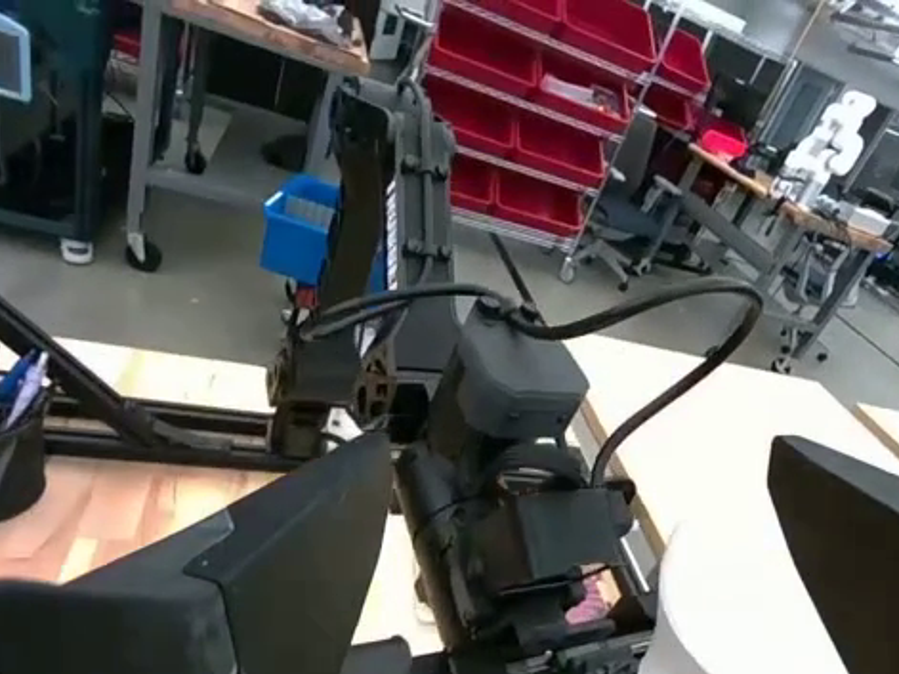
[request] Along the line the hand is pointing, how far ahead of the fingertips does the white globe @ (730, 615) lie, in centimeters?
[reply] 2.4 cm
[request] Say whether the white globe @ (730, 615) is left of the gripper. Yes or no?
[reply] no
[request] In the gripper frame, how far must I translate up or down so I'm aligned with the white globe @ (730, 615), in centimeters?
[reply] down by 6.1 cm
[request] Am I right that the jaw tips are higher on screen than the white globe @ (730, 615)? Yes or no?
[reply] yes
